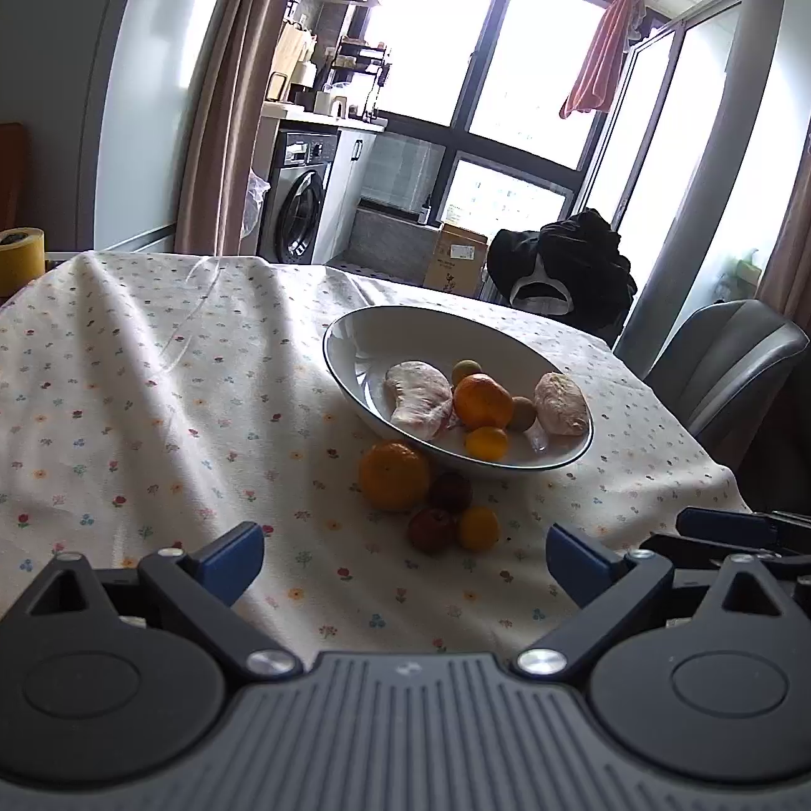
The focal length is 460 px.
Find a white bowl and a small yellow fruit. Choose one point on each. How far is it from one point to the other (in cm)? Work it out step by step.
White bowl: pixel (365, 342), depth ≈ 36.4 cm
Small yellow fruit: pixel (480, 524), depth ≈ 24.4 cm
Offset in the image plane ≈ 13.7 cm
Depth offset = 36.4 − 24.4 = 12.0 cm
Total distance = √(offset in the image plane² + depth offset²) = √(13.7² + 12.0²) = 18.2 cm
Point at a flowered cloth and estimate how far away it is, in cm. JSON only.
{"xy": [143, 403], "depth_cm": 25.0}
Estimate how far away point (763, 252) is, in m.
1.023
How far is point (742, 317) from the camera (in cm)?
101.4
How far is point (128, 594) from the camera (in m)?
0.078
